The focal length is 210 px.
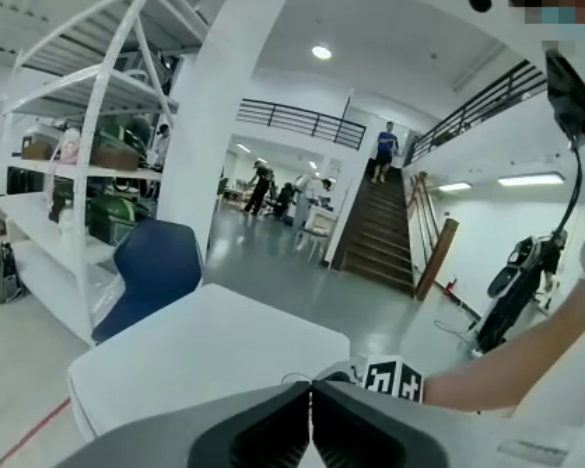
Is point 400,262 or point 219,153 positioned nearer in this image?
point 219,153

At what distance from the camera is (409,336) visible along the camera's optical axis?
164.5 cm

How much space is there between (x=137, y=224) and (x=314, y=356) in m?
1.06

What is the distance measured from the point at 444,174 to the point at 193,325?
504.2 centimetres

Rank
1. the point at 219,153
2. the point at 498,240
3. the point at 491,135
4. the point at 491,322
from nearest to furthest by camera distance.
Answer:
1. the point at 219,153
2. the point at 491,322
3. the point at 491,135
4. the point at 498,240

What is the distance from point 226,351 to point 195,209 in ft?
2.92

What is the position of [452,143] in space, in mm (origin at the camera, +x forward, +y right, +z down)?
(3088, 2717, -1728)

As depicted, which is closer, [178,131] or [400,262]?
[178,131]

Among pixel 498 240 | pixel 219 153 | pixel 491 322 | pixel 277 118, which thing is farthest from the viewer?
pixel 277 118

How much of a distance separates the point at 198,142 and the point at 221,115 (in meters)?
0.20

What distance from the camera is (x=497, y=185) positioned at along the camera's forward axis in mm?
2907

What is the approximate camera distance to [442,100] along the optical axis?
15.966ft

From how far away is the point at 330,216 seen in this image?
3195 mm

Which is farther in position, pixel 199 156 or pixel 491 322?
pixel 491 322

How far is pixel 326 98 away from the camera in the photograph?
567.7 centimetres

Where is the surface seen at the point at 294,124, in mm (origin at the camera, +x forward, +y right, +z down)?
(5875, 15, -3113)

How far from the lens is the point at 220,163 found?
1236mm

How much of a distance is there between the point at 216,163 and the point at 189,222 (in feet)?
1.20

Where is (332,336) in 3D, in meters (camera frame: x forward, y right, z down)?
(0.711, 0.145, 0.381)

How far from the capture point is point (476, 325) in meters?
1.93

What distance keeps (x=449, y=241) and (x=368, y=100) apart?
4.93 m

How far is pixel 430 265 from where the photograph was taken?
8.574ft

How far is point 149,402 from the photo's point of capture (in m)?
0.31
